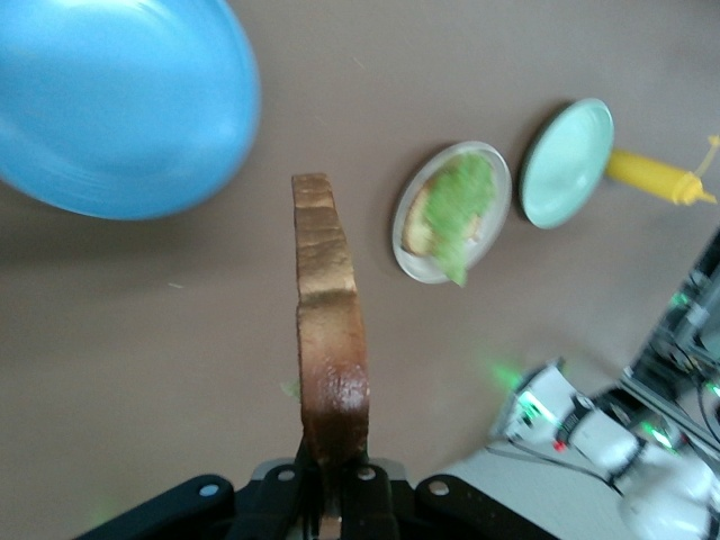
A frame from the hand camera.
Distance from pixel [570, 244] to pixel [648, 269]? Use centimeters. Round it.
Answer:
49 cm.
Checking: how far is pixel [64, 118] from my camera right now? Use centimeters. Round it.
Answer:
32 cm.
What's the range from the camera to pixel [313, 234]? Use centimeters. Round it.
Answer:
16 cm.
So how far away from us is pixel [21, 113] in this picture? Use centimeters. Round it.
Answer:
30 cm.
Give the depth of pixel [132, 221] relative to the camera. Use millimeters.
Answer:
385 mm.
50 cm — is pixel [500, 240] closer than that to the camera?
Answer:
No.
